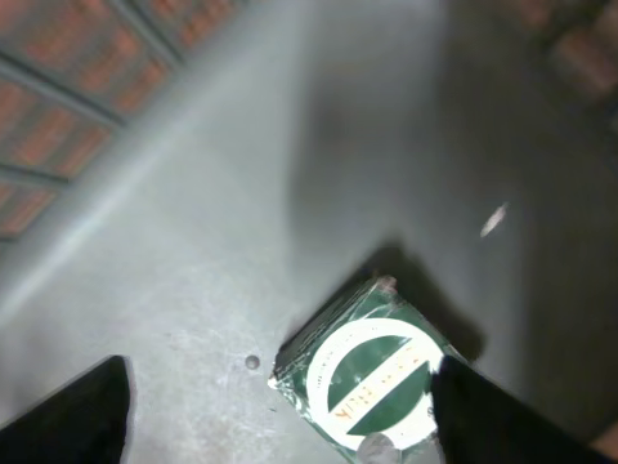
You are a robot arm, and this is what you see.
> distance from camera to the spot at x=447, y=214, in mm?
About 187 millimetres.
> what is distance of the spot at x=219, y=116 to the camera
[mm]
About 186 millimetres.
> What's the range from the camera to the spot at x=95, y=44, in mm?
About 130 millimetres.
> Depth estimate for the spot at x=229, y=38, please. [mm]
About 178 millimetres.
